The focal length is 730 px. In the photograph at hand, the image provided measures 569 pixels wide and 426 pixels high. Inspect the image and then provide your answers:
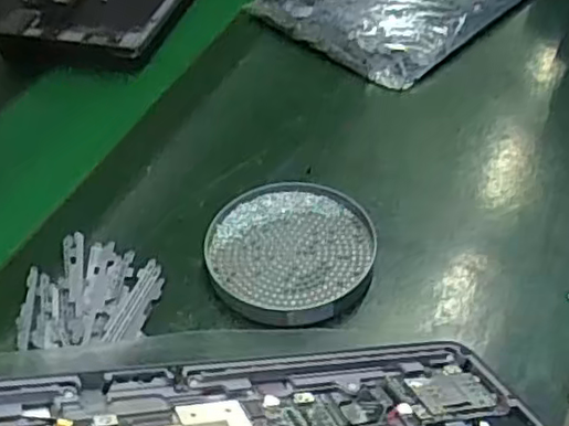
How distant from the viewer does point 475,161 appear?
57.2 centimetres

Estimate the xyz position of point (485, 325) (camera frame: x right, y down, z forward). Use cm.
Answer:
(12.8, 7.1, 46.2)

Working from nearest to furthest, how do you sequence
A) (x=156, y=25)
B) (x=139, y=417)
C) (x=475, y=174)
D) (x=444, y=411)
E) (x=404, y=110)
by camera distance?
(x=139, y=417)
(x=444, y=411)
(x=475, y=174)
(x=404, y=110)
(x=156, y=25)

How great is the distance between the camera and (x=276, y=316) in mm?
462

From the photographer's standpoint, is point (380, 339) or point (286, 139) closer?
point (380, 339)

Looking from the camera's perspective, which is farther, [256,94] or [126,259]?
[256,94]

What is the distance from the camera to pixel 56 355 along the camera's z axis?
44.4cm

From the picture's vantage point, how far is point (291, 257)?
498mm

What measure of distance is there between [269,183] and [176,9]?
0.928ft

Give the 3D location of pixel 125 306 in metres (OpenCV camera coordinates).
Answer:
(-0.104, 0.061, 0.478)

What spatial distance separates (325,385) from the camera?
0.713 feet

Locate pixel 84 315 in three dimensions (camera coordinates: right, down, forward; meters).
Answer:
(-0.129, 0.066, 0.471)

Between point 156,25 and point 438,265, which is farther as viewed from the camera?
point 156,25

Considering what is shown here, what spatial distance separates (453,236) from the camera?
51.5 centimetres

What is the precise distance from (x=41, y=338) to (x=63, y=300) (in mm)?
31

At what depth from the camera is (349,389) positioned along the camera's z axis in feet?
0.71

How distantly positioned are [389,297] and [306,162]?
138mm

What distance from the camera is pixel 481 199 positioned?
0.54m

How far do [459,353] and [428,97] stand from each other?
0.42 m

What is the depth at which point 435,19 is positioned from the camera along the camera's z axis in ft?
2.18

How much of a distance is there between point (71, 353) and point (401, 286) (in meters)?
0.22

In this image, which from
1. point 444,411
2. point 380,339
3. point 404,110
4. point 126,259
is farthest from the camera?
point 404,110

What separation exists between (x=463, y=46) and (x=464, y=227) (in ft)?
0.75
